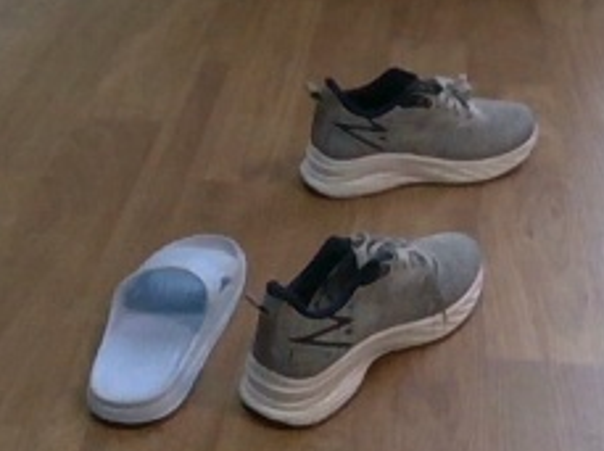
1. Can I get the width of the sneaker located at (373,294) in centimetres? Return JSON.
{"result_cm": 9.8}
